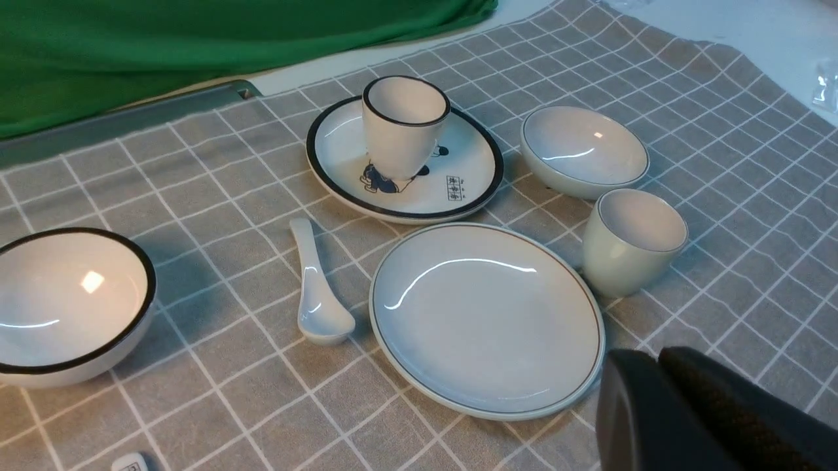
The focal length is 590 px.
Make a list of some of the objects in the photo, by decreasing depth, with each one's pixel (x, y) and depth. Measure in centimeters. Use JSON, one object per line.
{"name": "white bowl", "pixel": [578, 152], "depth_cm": 63.3}
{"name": "white plate", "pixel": [465, 169], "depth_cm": 58.5}
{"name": "white cup", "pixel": [403, 117], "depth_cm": 53.4}
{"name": "green cloth", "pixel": [61, 61], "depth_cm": 51.5}
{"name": "white cup", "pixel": [631, 237], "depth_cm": 49.6}
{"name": "white plate", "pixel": [486, 322], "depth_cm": 46.1}
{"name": "white ceramic spoon", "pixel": [323, 320], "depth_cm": 43.3}
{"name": "white bowl", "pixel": [74, 303], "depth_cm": 39.5}

